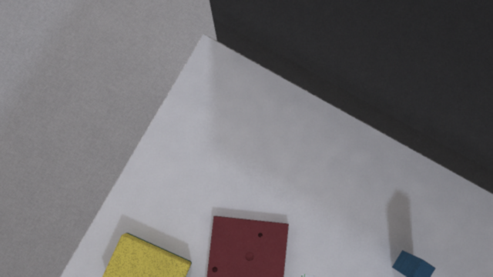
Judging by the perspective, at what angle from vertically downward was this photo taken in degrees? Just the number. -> 5
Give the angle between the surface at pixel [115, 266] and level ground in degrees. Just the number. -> 0
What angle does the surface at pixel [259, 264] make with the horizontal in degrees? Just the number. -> 0
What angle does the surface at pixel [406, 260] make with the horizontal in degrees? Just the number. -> 90
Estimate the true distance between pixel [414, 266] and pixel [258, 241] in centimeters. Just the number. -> 22
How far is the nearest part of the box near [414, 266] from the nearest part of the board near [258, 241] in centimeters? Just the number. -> 16
